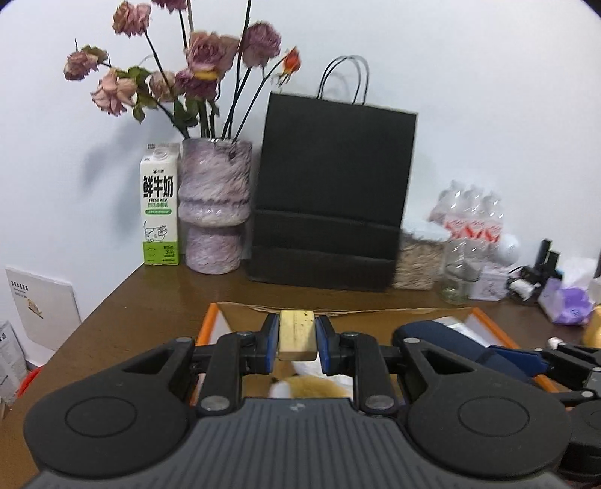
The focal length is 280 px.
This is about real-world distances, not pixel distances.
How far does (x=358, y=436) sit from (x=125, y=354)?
12.81 inches

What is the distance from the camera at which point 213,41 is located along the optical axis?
27.5 cm

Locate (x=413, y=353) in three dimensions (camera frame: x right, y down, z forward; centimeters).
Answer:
(3.8, 3.4, 8.4)

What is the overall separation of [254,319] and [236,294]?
163 millimetres

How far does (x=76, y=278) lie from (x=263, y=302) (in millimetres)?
624

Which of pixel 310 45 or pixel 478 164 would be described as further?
pixel 478 164

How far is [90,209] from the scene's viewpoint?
564mm

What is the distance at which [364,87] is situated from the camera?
489 millimetres

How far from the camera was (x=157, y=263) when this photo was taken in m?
0.50

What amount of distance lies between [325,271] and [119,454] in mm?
467

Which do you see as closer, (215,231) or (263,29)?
(263,29)

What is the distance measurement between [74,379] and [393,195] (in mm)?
530

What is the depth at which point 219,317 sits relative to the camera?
0.27m

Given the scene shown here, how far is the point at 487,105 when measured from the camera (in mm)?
486

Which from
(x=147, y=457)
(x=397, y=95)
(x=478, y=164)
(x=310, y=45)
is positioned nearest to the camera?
(x=147, y=457)

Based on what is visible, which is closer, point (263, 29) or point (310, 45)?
point (263, 29)

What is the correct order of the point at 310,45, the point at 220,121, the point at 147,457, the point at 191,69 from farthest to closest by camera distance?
the point at 310,45
the point at 220,121
the point at 191,69
the point at 147,457

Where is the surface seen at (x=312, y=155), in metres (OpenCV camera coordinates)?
(0.023, -0.157, 0.439)

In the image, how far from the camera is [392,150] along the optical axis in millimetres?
427

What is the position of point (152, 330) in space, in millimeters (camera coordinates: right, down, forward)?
(-193, 105, 326)

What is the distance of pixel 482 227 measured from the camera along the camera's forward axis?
54.3cm

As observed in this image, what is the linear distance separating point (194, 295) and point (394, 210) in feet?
1.19

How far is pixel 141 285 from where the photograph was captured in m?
0.43
